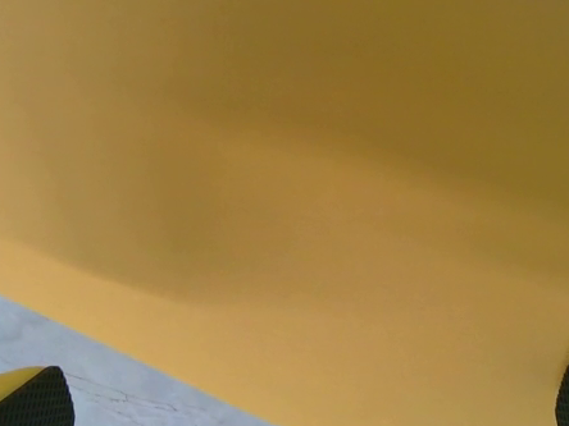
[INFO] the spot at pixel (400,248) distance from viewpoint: 90 millimetres
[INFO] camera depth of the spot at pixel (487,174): 80 millimetres
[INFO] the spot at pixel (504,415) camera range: 102 millimetres
